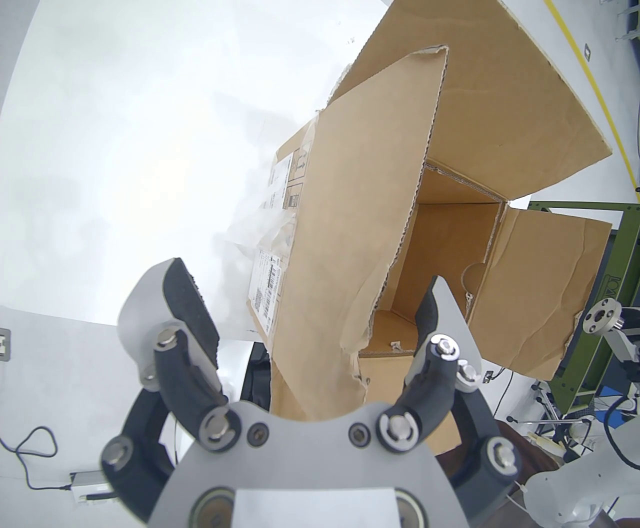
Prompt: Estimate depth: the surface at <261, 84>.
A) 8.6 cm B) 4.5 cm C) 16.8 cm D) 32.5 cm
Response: D) 32.5 cm

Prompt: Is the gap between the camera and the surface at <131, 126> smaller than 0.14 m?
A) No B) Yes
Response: A) No

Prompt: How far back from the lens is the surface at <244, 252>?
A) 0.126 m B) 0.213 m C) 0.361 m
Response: C) 0.361 m

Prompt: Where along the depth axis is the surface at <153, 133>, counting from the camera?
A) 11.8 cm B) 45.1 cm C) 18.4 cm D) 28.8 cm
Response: D) 28.8 cm

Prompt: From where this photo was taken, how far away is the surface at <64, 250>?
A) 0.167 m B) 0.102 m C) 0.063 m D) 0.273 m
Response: D) 0.273 m

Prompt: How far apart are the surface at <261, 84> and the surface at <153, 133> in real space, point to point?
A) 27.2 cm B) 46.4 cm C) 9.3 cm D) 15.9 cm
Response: D) 15.9 cm

